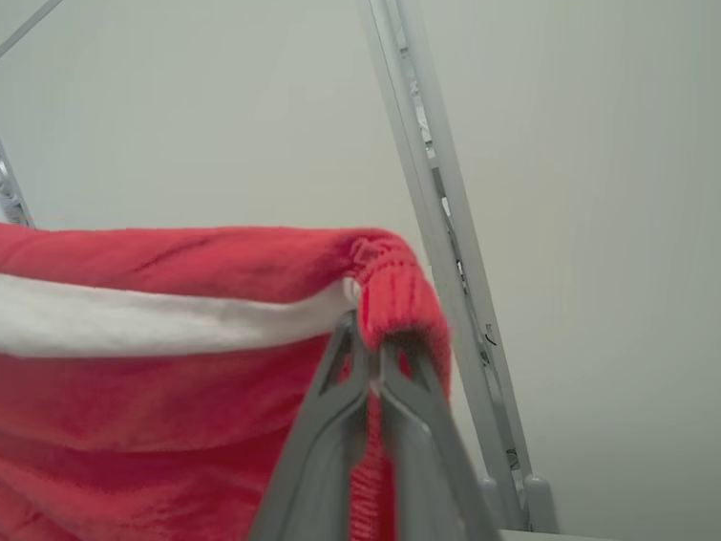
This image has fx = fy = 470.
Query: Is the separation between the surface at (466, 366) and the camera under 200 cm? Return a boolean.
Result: true
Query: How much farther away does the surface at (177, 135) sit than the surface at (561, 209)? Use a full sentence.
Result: The surface at (177, 135) is farther from the camera than the surface at (561, 209) by 26.6 cm.
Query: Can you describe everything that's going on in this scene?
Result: A grey two-fingered gripper reaches up from the bottom of the view to the ribbed edge of a red cloth with a white stripe. Behind it is a plain, pale surface crossed by a slanting grey slotted rail, with part of another metal piece at the left edge.
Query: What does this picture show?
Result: It shows a grey gripper at the edge of a red and white piece of fabric in front of a pale background with a metal rail.
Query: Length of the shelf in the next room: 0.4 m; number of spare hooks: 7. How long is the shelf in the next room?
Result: The shelf in the next room is 0.4 m long.
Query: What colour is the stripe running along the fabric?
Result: The stripe is white.
